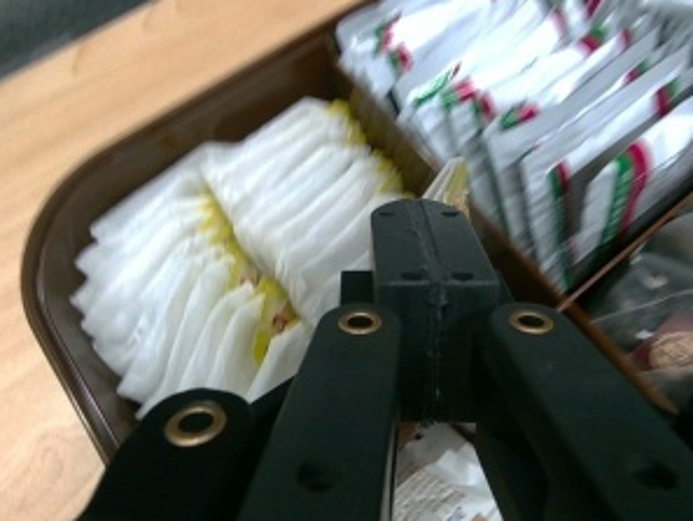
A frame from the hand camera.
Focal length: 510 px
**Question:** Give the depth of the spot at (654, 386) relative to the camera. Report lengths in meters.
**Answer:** About 0.144 m.

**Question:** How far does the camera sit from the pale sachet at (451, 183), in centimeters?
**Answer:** That's 17.1 cm.

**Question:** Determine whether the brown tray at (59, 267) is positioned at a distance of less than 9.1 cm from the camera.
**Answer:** no

